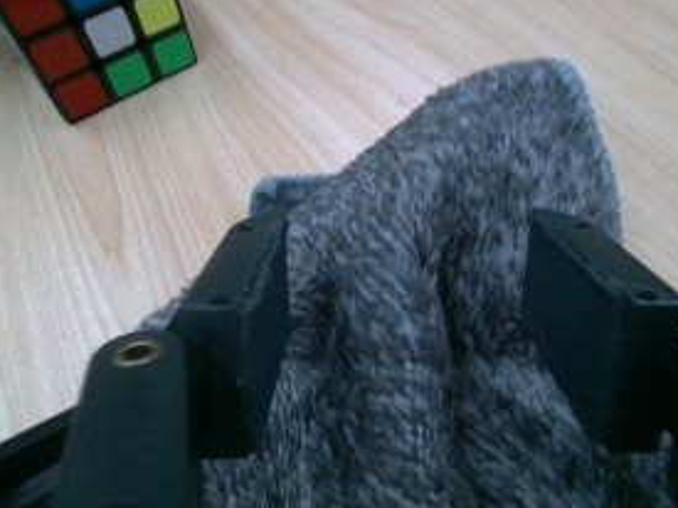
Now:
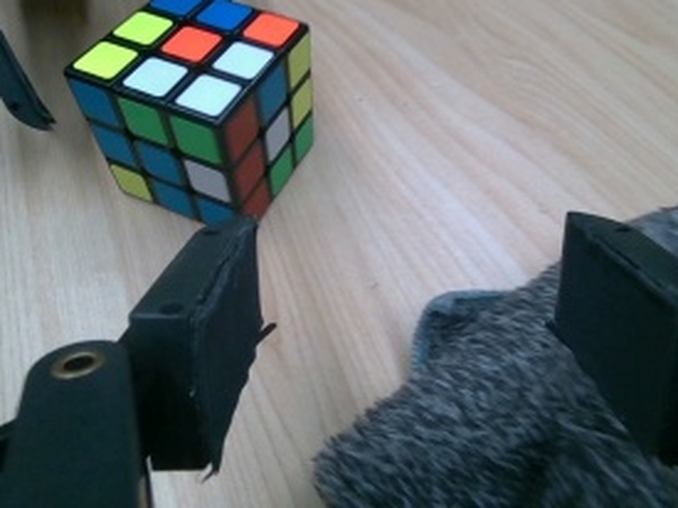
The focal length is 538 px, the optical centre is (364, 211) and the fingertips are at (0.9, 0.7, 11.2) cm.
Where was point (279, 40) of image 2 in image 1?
out of view
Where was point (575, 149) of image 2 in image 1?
[438, 43]
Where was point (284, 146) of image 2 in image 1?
[128, 49]
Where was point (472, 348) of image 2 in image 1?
[292, 219]
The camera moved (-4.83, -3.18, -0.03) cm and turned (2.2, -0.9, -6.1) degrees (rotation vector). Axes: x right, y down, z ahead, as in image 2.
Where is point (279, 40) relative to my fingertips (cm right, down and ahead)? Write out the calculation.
Match in image 1: out of view, so can't triangulate
Depth by eye ≈ 17.3 cm
Right of the camera = (x - centre x) * depth / focal length = (279 - 364) * 17.3 / 538 = -2.7 cm
Down from the camera = (y - centre y) * depth / focal length = (40 - 211) * 17.3 / 538 = -5.5 cm
From the fingertips = (right, down, depth) - fingertips = (-2.7, -5.5, 17.3) - (0.9, 0.7, 11.2) = (-3.6, -6.2, 6.1) cm
Would closing now pinch that exact spot? no
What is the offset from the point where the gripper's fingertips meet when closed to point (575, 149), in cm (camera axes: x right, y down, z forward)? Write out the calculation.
Match in image 1: (438, 43)
Lens distortion: small
With the camera's turn undone = (438, 43) rotated by (-2.2, 0.9, 6.1) degrees = (462, 74)
Shift in x = 462 - 575 = -113 px
Pixels from centre = 462 - 364 = 98 px
Depth = (focal length * move right - pixels from centre * move ahead) / shift = (538 * (-4.83) - 98 * (-0.03)) / (-113) = (-2598.54 - (-2.94)) / (-113) = -2595.6 / (-113) = 23.0 cm
Right of the camera = (x - centre x) * depth / focal length = (575 - 364) * 23.0 / 538 = 9.0 cm
Down from the camera = (y - centre y) * depth / focal length = (149 - 211) * 23.0 / 538 = -2.7 cm
From the fingertips = (right, down, depth) - fingertips = (9.0, -2.7, 23.0) - (0.9, 0.7, 11.2) = (8.1, -3.4, 11.8) cm
Would closing now pinch that exact spot? no
